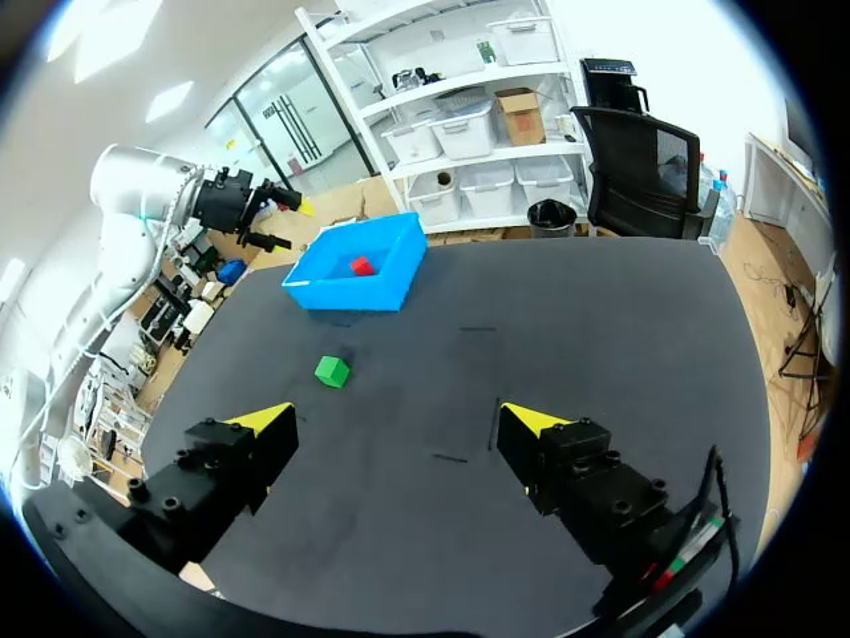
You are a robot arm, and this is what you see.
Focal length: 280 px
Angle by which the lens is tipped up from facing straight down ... 45 deg
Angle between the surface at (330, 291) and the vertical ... 4 deg
